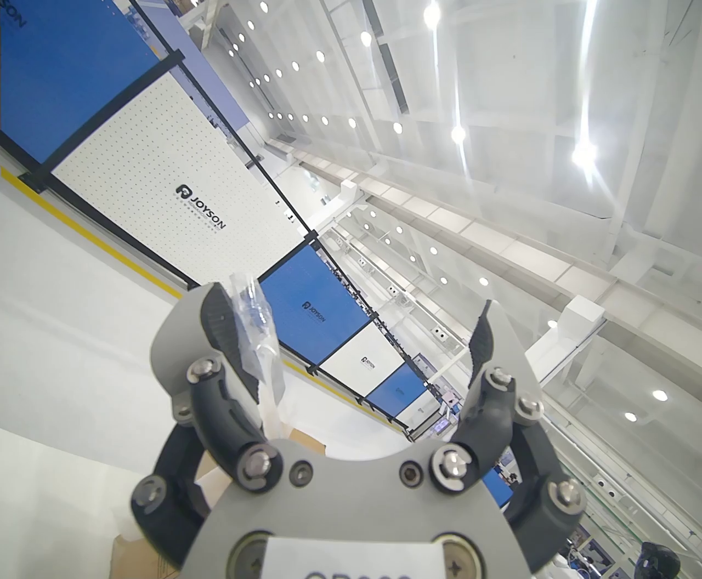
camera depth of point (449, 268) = 1191.5 cm
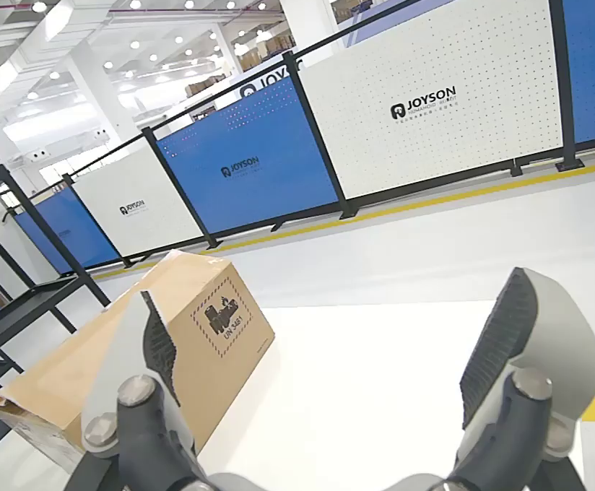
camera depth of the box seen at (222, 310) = 53.8 cm
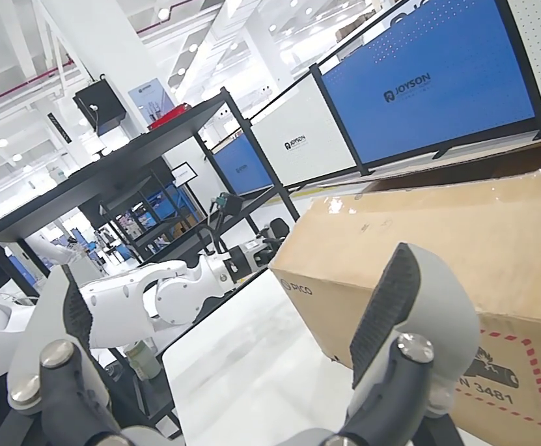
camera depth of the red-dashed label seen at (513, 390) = 21.0 cm
